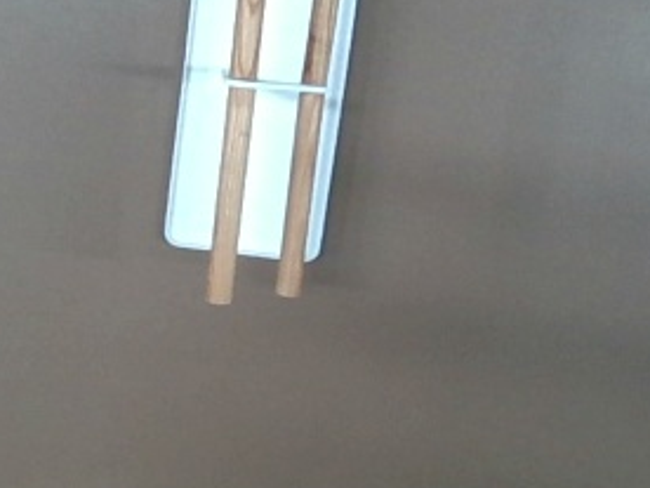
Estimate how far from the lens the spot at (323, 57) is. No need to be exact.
The depth is 0.51 m.
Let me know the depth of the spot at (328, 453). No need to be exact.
Depth: 0.67 m.
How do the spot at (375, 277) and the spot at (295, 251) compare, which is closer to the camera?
The spot at (295, 251), it seems.
